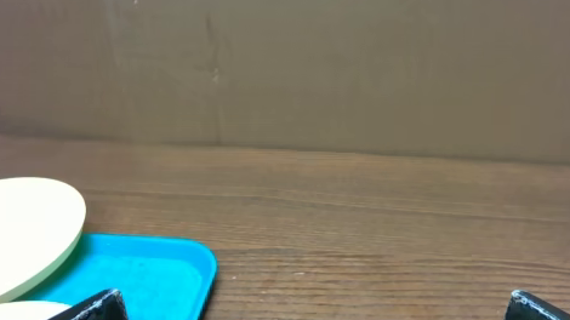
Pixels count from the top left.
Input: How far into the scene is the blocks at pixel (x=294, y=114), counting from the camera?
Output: I can't spot any blocks.
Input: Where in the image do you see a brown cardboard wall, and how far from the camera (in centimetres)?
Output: (x=317, y=49), 54.9 cm
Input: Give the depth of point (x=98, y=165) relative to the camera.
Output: Close to 58.9 cm.
